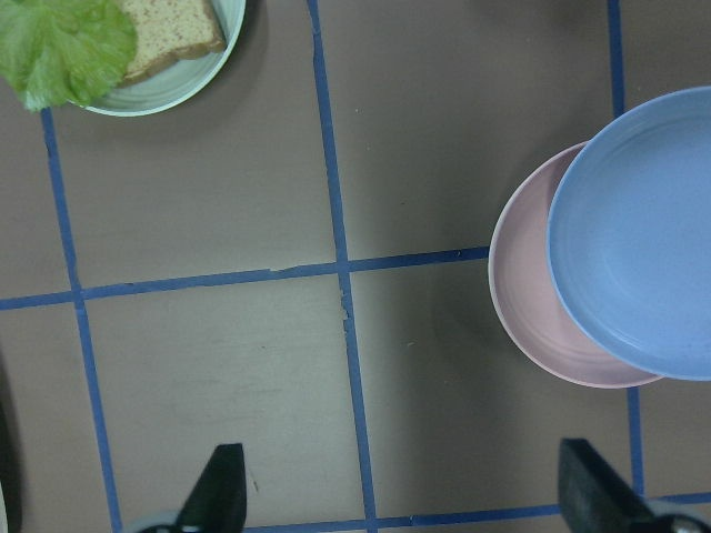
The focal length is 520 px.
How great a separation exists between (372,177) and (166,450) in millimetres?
312

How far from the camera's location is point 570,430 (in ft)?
1.497

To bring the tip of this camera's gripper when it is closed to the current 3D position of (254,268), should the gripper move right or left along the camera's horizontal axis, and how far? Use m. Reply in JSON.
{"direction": "left", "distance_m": 0.103}

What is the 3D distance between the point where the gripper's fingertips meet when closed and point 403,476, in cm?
33.6

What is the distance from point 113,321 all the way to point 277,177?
198 millimetres

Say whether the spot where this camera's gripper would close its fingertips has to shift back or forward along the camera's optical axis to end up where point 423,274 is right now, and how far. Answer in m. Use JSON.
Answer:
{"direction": "forward", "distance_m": 0.287}

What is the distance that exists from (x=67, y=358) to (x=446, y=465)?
35.8 cm

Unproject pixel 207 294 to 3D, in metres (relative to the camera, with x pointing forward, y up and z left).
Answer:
(0.458, -0.023, 0.134)

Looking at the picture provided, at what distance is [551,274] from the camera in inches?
15.76

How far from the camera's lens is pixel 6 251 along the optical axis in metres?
0.462

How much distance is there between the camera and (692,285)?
16.74 inches

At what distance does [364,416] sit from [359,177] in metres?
0.213

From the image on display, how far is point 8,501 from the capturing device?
1.598 feet

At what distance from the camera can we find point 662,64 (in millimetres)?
419

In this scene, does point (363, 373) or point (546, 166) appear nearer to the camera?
point (546, 166)

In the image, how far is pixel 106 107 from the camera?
424 mm

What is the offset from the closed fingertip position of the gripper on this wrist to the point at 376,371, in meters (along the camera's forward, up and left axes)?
(0.298, -0.034, -0.003)

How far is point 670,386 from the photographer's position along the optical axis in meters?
0.448

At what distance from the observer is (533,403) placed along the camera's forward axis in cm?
45.5

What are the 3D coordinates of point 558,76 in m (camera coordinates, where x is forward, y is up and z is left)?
(0.423, 0.158, -0.164)

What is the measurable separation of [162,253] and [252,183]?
102mm

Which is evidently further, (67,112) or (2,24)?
(67,112)

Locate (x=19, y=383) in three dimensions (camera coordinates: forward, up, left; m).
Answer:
(0.474, -0.106, 0.313)

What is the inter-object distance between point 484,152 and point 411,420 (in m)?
0.243

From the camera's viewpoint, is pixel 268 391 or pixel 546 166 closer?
pixel 546 166
